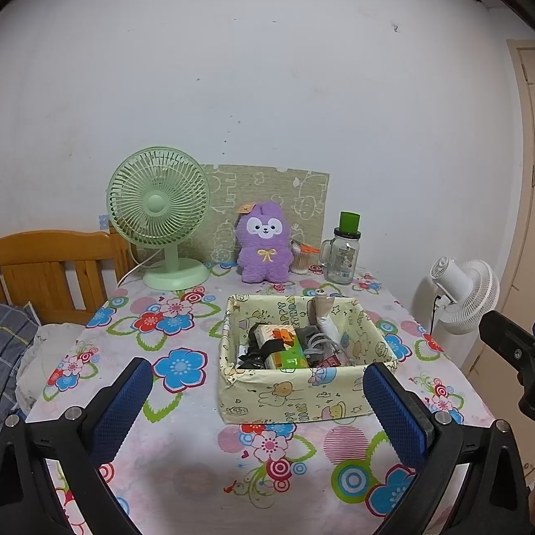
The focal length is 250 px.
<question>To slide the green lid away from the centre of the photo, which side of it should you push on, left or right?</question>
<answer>left</answer>
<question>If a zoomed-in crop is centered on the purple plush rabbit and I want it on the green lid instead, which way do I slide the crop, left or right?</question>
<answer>right</answer>
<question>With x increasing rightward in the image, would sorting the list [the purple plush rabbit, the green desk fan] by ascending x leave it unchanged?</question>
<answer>no</answer>
